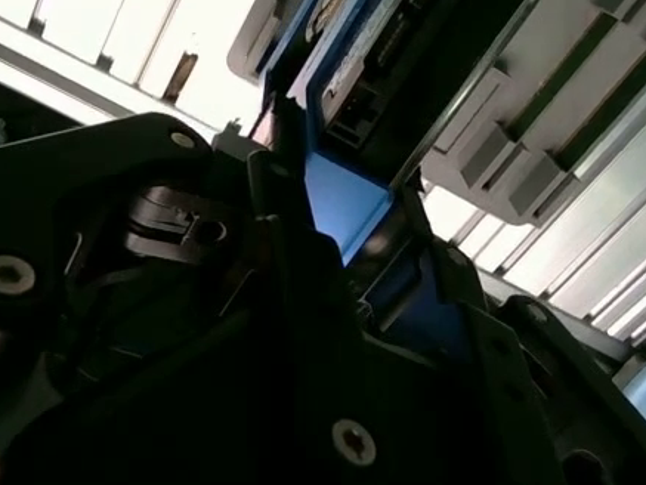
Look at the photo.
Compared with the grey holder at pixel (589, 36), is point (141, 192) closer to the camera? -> yes
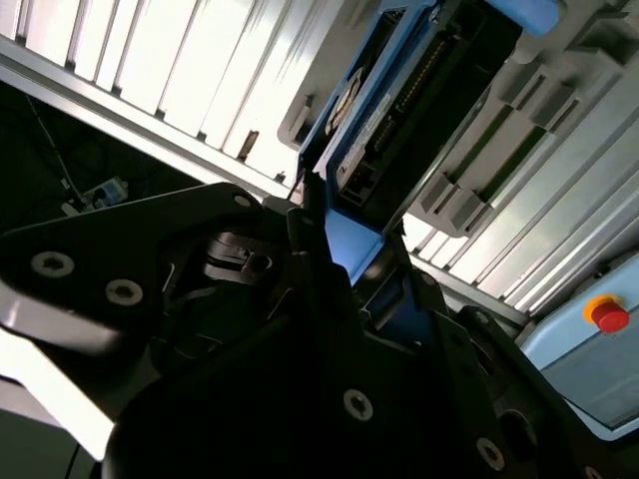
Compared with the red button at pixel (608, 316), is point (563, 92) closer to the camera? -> yes
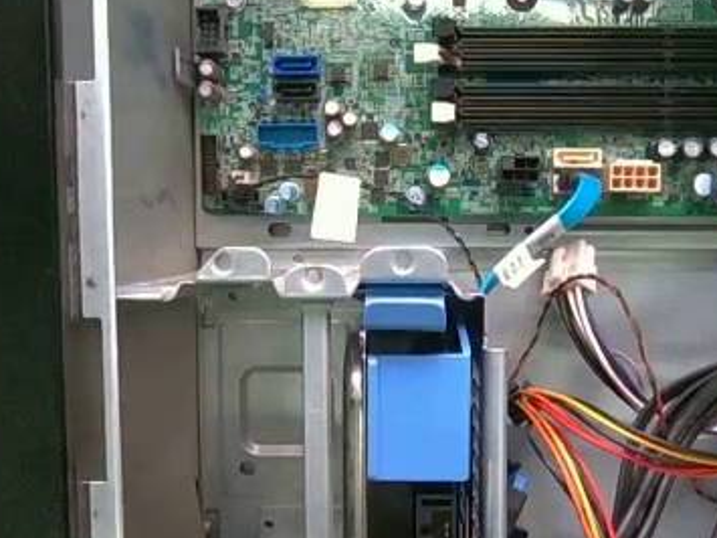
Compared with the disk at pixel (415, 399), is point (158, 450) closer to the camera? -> no
